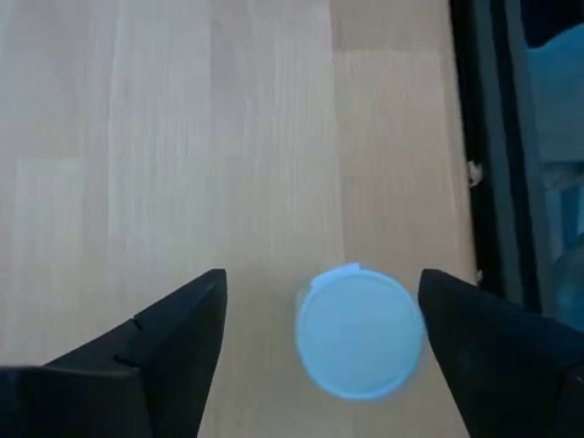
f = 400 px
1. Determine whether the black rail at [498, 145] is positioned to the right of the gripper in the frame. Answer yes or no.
yes
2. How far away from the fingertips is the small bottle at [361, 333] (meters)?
About 0.032 meters from the small bottle at [361, 333].
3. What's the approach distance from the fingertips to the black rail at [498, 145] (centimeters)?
Looks like 5.3 centimeters.
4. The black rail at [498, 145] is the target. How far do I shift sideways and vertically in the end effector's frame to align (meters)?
You'd move 0.070 meters right and 0.032 meters up.
